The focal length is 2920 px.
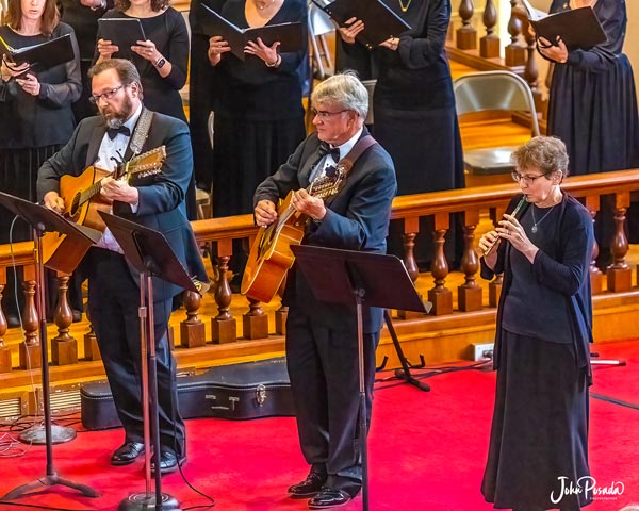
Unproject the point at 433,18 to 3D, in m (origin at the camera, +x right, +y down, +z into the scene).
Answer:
(0.60, -1.24, 15.31)

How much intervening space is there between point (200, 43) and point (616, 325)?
2.66 m

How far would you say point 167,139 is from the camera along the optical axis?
1172 centimetres

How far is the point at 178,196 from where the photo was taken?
11672 millimetres

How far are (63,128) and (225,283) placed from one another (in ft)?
4.20

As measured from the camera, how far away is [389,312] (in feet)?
48.1

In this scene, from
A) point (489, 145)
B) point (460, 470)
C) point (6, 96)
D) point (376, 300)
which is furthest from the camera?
point (489, 145)

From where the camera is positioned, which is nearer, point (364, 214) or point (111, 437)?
point (364, 214)

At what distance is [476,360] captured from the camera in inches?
584

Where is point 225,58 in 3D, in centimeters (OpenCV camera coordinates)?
(-49, -103, 1520)

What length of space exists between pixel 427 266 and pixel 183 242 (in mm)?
4582

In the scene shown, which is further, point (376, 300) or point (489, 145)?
point (489, 145)

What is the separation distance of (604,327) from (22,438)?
11.7ft

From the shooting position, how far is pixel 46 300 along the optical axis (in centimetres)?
1448

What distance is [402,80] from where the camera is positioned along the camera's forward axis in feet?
51.2

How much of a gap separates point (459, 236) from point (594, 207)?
4.41ft

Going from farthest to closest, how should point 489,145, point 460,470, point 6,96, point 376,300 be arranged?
1. point 489,145
2. point 6,96
3. point 460,470
4. point 376,300

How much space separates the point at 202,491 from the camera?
11984mm

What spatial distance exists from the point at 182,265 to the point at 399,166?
17.3 feet

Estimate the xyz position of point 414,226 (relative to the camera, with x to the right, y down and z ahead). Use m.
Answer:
(0.48, -0.15, 14.64)

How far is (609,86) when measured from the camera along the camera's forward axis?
15.9 metres

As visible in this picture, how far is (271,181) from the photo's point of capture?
11516mm

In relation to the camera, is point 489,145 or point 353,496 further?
point 489,145
